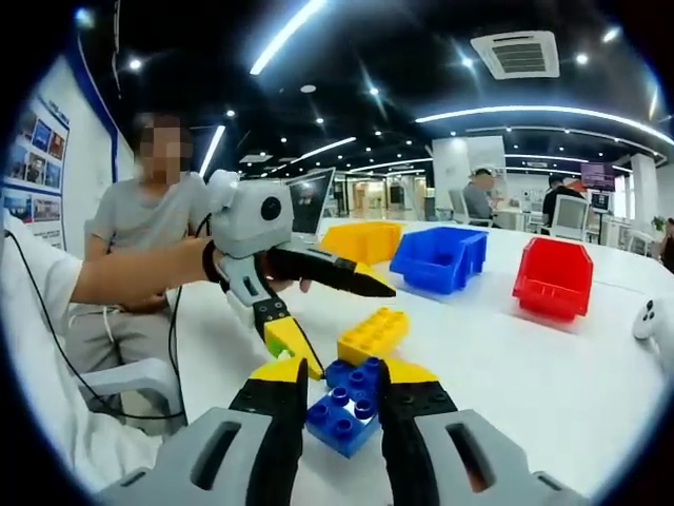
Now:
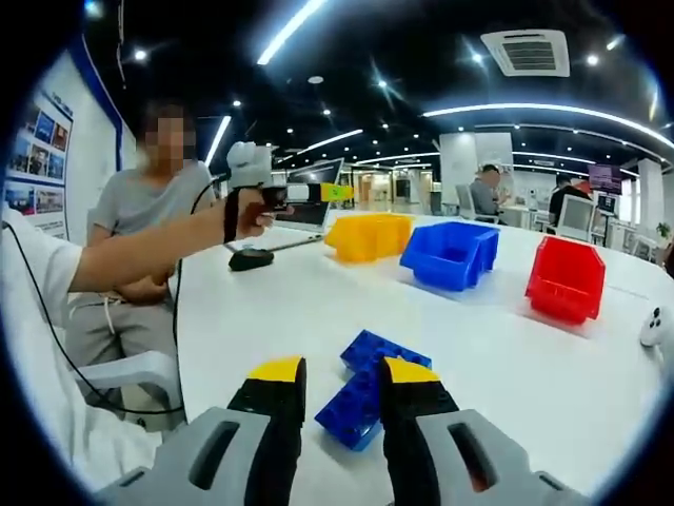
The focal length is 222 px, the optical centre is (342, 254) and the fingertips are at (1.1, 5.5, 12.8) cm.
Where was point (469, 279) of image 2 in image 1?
[457, 282]
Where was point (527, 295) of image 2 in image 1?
[514, 295]
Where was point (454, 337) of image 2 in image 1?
[442, 338]
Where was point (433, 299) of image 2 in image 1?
[423, 303]
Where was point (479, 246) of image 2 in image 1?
[466, 249]
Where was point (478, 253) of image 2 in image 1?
[465, 256]
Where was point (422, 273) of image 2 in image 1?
[412, 278]
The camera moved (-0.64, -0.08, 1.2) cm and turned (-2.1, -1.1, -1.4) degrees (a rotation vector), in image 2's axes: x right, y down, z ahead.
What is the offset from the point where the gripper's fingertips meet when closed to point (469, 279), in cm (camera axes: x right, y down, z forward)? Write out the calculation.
In image 1: (457, 282)
Lens distortion: too large to triangulate
Depth by eye ≈ 28.4 cm
Right of the camera ≈ 18.5 cm
Down from the camera ≈ 3.7 cm
From the fingertips = (right, down, depth) - fingertips = (18.5, 3.7, 28.4) - (1.1, 5.5, 12.8) = (17.4, -1.8, 15.6) cm
Between the fingers? no
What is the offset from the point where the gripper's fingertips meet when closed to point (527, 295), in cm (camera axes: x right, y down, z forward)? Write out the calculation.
In image 1: (514, 295)
Lens distortion: too large to triangulate
Depth by eye ≈ 20.1 cm
Right of the camera ≈ 23.0 cm
Down from the camera ≈ 5.1 cm
From the fingertips = (right, down, depth) - fingertips = (23.0, 5.1, 20.1) - (1.1, 5.5, 12.8) = (21.9, -0.4, 7.3) cm
Between the fingers? no
